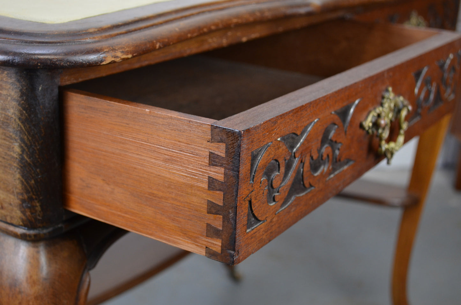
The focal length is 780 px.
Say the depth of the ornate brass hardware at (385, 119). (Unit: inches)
In this image, the depth of the ornate brass hardware at (385, 119) is roughly 31.2 inches.
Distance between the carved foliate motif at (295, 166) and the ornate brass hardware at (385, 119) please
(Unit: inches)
Measured point to point, the carved foliate motif at (295, 166) and the ornate brass hardware at (385, 119) are 6.2 inches apart.
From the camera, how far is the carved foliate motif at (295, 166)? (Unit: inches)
In this image, the depth of the carved foliate motif at (295, 166) is roughly 26.8 inches.
